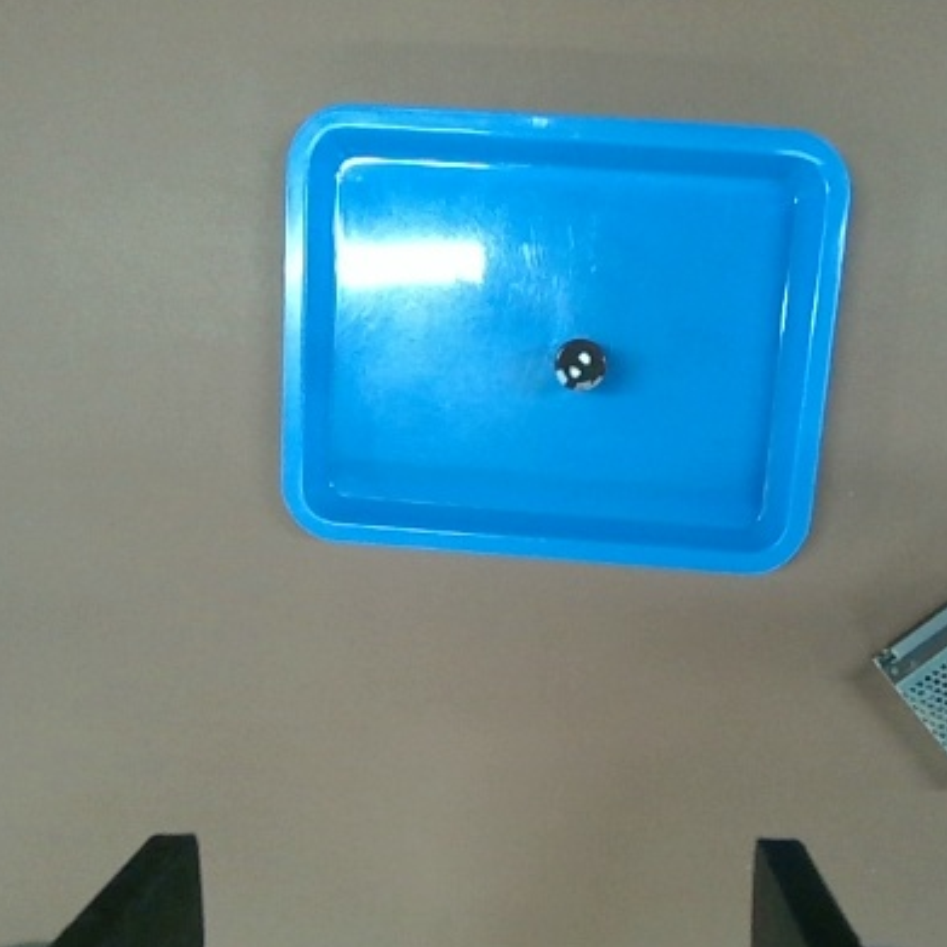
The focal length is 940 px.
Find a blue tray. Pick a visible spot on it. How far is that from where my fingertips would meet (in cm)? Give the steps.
Where the fingertips would meet: at (476, 890), depth ≈ 16.4 cm
Blue tray: at (461, 245), depth ≈ 58.8 cm
Forward = object depth − fingertip depth = 58.8 − 16.4 = 42.4 cm
Right of the fingertips ≈ -3.6 cm
Down from the fingertips ≈ -24.4 cm
Straight-line distance = √(forward² + right² + down²) = √(42.4² + (-3.6)² + (-24.4)²) = 49.1 cm
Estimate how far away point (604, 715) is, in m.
0.648
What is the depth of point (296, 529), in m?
0.633
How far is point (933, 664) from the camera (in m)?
0.592
